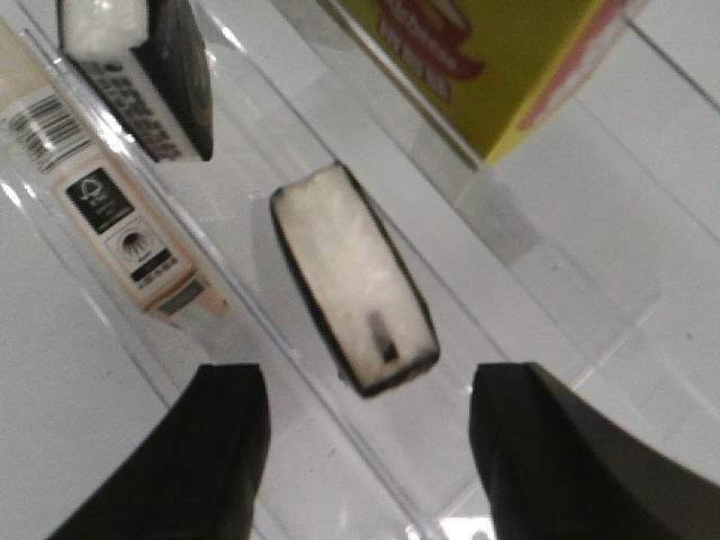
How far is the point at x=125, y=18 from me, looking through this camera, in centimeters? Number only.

14.9

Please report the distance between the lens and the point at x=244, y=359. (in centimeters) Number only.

27.3

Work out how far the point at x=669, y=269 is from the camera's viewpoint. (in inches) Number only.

12.0

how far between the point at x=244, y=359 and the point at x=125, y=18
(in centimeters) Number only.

16.8

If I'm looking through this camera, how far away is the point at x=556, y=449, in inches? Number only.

3.5

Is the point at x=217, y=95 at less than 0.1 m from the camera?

no

